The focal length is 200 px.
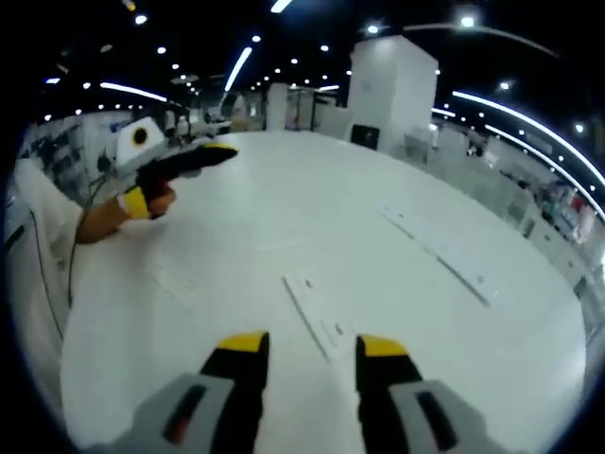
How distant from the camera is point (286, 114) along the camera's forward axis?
4423mm

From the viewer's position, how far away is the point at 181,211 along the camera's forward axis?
1.027 feet

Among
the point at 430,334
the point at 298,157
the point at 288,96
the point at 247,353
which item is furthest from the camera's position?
the point at 288,96

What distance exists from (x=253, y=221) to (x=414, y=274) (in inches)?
9.67

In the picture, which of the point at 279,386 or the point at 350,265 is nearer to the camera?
the point at 279,386

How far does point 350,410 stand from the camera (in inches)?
4.25

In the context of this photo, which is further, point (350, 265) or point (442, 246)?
point (442, 246)

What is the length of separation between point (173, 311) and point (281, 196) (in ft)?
0.947

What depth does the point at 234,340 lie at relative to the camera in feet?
0.299

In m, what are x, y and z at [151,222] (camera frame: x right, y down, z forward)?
(-0.292, -0.039, 0.279)

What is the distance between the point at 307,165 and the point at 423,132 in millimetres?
2485

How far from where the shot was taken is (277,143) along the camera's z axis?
0.948m

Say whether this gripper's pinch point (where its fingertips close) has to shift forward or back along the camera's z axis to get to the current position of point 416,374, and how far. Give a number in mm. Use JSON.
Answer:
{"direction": "back", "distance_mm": 63}

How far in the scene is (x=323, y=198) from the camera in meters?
0.393

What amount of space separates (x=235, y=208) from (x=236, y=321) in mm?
223

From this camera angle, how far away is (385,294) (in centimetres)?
20.6

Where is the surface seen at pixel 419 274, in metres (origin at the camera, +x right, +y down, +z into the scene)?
(0.144, 0.041, 0.234)

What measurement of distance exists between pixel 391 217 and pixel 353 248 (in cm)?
14.3

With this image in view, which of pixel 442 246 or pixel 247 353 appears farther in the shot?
pixel 442 246

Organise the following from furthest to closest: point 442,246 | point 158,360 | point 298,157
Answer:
point 298,157 > point 442,246 > point 158,360

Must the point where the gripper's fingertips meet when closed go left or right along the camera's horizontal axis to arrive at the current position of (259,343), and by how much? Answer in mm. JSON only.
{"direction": "left", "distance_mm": 38}

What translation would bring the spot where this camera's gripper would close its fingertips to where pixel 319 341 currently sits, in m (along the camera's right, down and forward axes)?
(-0.004, 0.030, 0.030)

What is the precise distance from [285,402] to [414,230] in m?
0.330

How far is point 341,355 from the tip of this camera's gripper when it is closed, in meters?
0.047

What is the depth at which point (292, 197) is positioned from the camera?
38.4 centimetres

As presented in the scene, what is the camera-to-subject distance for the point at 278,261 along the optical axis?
9.24 inches

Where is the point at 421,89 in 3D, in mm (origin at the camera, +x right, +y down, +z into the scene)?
(1634, -2288, 1921)
